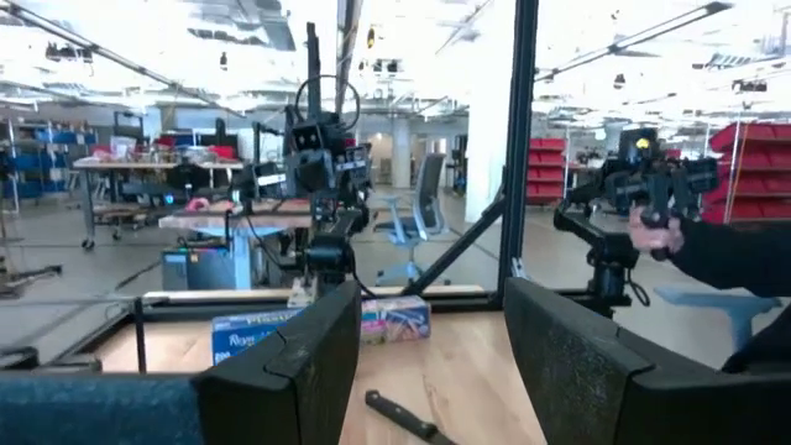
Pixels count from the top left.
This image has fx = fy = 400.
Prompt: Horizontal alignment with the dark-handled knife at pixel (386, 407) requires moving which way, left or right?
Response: left

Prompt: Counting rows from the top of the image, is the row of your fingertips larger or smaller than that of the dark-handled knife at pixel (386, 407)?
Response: smaller

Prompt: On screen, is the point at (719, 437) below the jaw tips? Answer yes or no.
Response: yes

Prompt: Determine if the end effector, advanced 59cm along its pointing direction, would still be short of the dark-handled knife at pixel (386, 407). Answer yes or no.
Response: no

